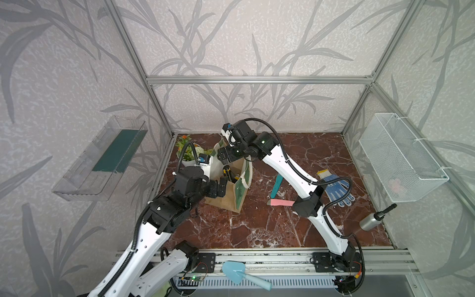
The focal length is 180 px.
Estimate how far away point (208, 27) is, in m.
0.79
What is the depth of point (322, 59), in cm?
90.7
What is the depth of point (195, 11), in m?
0.75
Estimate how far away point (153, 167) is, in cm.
106.9
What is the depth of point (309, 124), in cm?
123.6
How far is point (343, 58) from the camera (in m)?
0.90
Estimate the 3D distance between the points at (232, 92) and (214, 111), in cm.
18.2
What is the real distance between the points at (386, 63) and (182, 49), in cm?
98.4
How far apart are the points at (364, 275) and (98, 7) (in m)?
1.45
